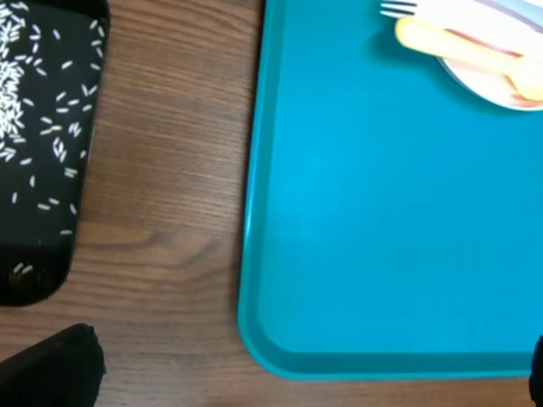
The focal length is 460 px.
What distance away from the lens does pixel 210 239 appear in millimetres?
314

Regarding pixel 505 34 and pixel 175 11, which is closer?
pixel 175 11

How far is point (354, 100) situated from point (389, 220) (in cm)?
9.3

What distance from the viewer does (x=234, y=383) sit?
32.1 centimetres

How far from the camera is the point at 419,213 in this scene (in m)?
0.339

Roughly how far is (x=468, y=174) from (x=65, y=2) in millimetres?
303

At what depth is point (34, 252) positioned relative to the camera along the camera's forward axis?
29.4 centimetres

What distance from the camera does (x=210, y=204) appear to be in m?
0.313

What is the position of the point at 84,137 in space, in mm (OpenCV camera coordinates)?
(-116, -42, 297)

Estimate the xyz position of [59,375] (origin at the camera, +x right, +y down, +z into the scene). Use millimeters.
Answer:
(-38, 31, 86)

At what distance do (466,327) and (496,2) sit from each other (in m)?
0.257

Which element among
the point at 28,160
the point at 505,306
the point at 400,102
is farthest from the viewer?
the point at 505,306

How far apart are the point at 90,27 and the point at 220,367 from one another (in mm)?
238

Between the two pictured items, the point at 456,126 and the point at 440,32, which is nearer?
the point at 440,32

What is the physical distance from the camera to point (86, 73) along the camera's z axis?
295mm

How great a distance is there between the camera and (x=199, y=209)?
0.312 m

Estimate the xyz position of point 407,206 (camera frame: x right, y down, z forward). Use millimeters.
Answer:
(104, 2, 338)

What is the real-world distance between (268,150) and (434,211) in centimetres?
13.8

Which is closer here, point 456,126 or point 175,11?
point 175,11

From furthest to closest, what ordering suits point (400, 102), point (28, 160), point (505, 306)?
point (505, 306), point (400, 102), point (28, 160)

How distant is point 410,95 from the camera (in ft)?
1.099

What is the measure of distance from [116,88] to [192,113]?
0.049 meters

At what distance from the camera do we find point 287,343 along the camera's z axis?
1.066 feet
